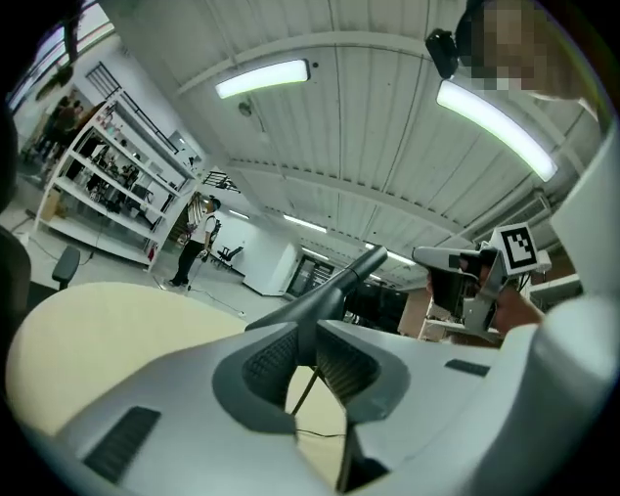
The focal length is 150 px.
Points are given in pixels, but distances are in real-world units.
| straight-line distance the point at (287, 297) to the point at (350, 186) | 4.26 m |
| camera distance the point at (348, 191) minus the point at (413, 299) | -2.07 m |
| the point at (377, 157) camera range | 1.67 m |
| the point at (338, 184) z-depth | 2.35 m |
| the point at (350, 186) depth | 2.30 m |
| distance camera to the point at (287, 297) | 5.13 m |
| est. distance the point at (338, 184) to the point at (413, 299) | 4.63 m |
